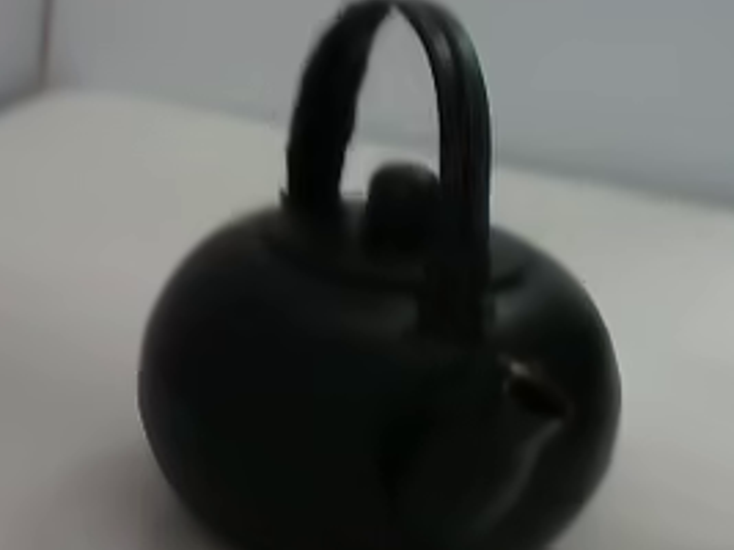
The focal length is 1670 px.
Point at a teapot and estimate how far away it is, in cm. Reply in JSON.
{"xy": [380, 386], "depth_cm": 41.0}
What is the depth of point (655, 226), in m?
0.81
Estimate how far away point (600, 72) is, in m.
0.87
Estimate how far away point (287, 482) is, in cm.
42.3
